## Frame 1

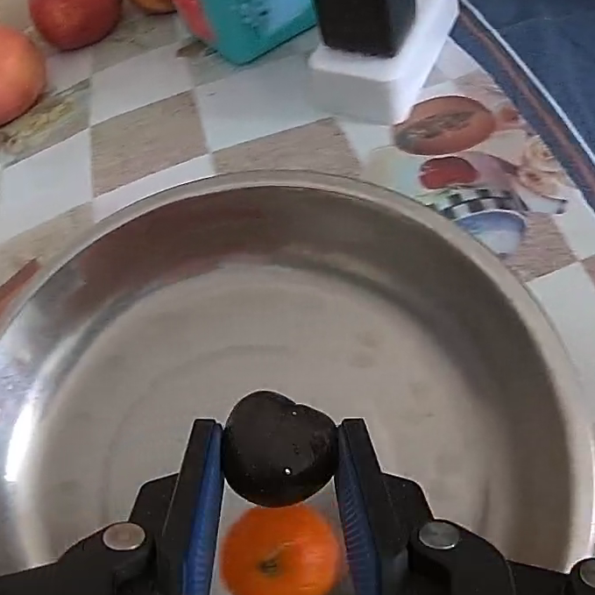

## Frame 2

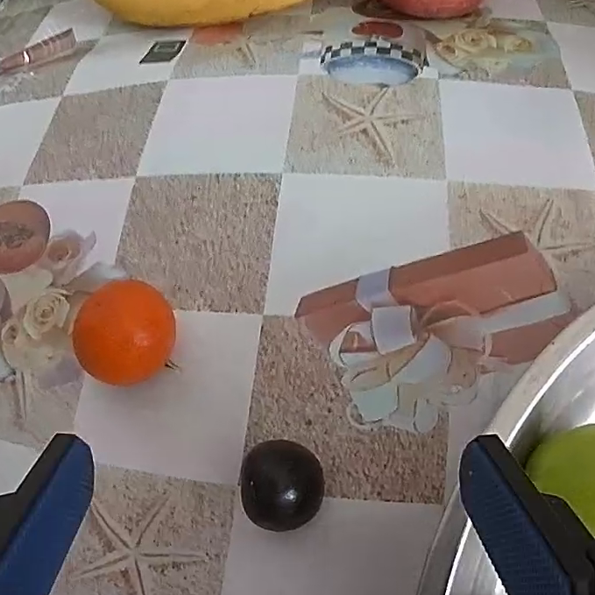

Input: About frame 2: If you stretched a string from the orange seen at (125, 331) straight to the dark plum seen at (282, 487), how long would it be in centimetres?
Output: 7.0 cm.
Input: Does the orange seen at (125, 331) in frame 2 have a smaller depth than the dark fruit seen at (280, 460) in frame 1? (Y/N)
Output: N.
